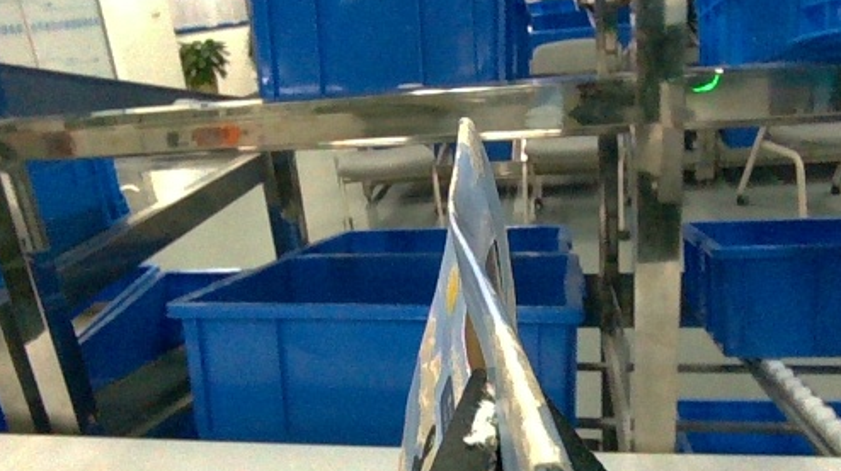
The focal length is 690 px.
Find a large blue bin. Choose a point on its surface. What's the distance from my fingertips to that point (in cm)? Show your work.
Where the fingertips would meet: pixel (494, 395), depth ≈ 10.0 cm
Large blue bin: pixel (378, 28), depth ≈ 87.1 cm
Forward = object depth - fingertip depth = 87.1 - 10.0 = 77.1 cm
Right of the fingertips ≈ -8.0 cm
Down from the fingertips ≈ -29.3 cm
Total distance = √(forward² + right² + down²) = √(77.1² + (-8.0)² + (-29.3)²) = 82.9 cm
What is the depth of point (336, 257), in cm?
112.1
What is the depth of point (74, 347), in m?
0.781
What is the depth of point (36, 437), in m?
0.769
